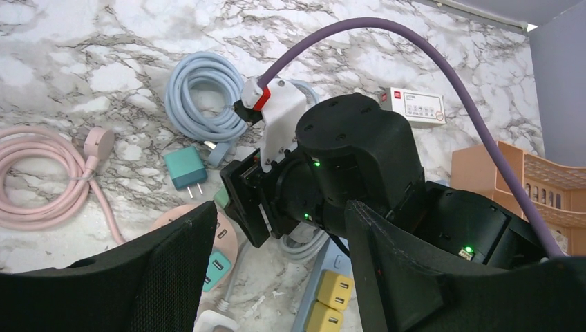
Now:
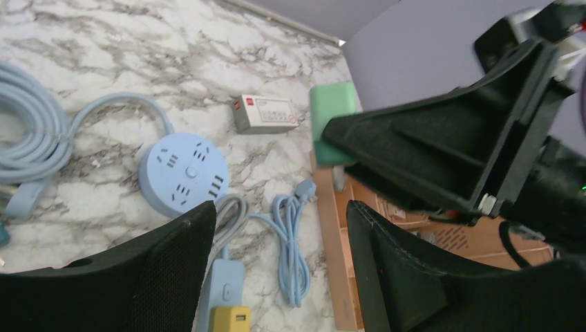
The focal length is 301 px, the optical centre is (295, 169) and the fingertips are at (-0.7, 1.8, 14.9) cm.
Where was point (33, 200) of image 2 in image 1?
[222, 155]
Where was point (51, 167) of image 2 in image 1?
[235, 134]
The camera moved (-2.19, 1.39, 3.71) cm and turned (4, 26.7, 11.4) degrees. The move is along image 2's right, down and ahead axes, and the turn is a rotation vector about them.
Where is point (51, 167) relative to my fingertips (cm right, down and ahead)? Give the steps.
Same point in image 1: (235, 134)
Lens distortion: small
Corrected for the turn = (235, 134) rotated by (-4, -26.7, -11.4) degrees = (56, 181)
Shift in y = 181 - 167 = 14 px
Pixels from centre = 181 - 169 = 12 px
Depth = (focal length * move down - pixels from centre * move ahead) / shift = (301 * 1.39 - 12 * 3.71) / 14 = (418.39 - 44.52) / 14 = 373.87 / 14 = 26.7 cm
Right of the camera ~ -22.0 cm
Down from the camera ~ -0.2 cm
Offset = (right, down, depth) - fingertips = (-22.0, -0.2, 26.7) - (-0.7, 1.8, 14.9) = (-21.3, -2.0, 11.8) cm
Between the fingers? no
